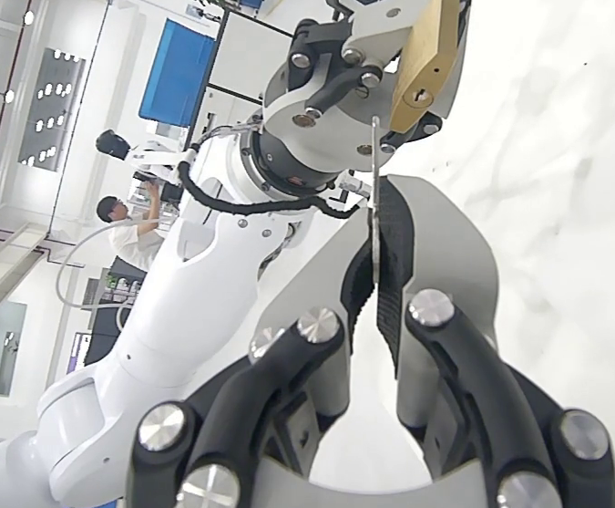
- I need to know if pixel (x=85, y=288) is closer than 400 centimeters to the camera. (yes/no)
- No.
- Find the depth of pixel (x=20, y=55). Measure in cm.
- 608.5 centimeters.
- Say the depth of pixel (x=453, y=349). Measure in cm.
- 8.9 centimeters.
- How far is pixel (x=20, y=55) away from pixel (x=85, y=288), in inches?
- 135.6 inches.
